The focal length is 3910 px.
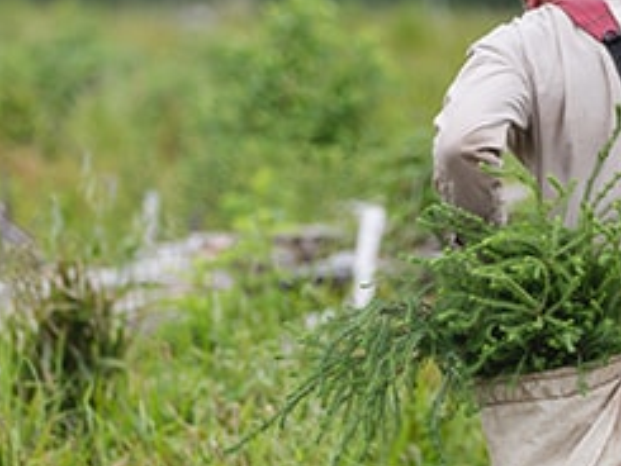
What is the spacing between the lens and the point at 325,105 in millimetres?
21581

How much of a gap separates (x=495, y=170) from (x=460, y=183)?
0.09 meters

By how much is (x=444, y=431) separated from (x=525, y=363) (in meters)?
4.59

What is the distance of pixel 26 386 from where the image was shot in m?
12.1

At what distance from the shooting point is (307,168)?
67.8 feet

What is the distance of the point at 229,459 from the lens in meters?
11.4

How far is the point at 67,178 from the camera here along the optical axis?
23.0m

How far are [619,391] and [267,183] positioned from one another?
10407 mm

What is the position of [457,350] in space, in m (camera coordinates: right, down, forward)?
(0.32, 0.25, 8.43)

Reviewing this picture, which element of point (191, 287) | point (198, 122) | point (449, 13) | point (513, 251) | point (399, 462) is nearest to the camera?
point (513, 251)

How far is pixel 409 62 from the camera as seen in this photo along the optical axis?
30596 millimetres

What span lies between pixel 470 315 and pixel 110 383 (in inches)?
168

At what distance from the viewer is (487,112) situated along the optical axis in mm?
8173

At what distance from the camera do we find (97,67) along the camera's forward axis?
105 ft

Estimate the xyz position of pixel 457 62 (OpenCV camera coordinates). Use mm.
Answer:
(1079, -1259, 28787)

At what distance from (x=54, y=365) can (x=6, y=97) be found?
43.9ft

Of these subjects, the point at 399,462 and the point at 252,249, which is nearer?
the point at 399,462

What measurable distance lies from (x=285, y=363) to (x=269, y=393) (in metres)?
0.51

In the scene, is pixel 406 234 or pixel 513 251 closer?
pixel 513 251

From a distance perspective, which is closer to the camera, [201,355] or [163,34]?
[201,355]

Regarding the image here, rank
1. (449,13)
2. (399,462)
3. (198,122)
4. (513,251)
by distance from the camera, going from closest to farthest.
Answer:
(513,251) → (399,462) → (198,122) → (449,13)

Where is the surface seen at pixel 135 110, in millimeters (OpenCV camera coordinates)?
(-1230, -868, 27760)

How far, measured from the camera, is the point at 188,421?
40.8ft
